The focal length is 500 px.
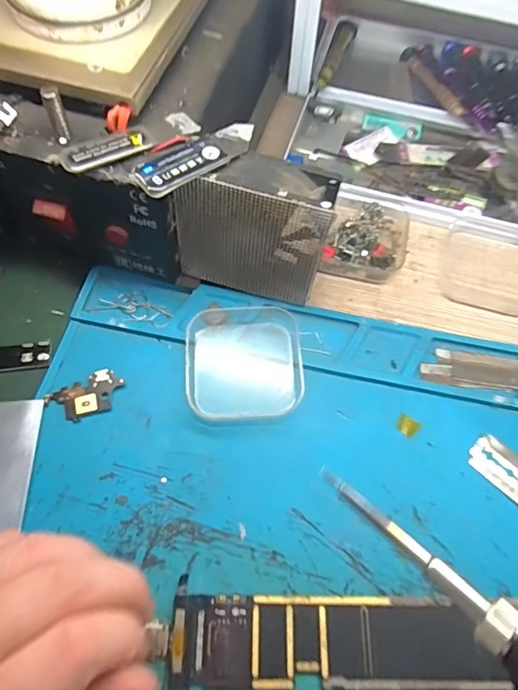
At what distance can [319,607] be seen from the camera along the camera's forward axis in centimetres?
22.8

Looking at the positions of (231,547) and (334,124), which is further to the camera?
(334,124)

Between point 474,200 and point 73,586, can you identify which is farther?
point 474,200

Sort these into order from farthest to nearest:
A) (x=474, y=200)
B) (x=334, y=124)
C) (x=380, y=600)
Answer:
(x=334, y=124), (x=474, y=200), (x=380, y=600)

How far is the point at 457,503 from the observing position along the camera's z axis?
0.256m

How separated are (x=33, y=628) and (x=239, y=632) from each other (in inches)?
3.79

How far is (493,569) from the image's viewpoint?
24.1cm

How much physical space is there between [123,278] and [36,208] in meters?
0.063

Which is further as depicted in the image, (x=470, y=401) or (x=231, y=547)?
(x=470, y=401)

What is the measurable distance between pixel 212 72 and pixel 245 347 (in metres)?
0.156

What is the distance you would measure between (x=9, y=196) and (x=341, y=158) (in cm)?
23.3

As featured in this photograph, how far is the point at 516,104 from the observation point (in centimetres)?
38.3

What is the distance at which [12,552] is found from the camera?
0.178 meters

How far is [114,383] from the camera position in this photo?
276mm

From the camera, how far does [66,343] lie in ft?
0.950

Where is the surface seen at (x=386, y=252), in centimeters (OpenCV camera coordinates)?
(8.6, -6.2, 33.3)

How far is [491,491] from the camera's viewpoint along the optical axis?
259 millimetres

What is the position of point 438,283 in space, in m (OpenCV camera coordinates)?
(0.118, -0.041, 0.327)

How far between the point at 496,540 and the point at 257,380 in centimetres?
14.6

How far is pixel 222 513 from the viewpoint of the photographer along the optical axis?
248 mm

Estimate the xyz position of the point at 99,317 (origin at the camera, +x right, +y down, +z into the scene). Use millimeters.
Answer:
(-95, -16, 296)

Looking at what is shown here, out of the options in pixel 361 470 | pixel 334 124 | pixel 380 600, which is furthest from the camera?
pixel 334 124

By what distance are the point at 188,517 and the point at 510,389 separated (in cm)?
19.3
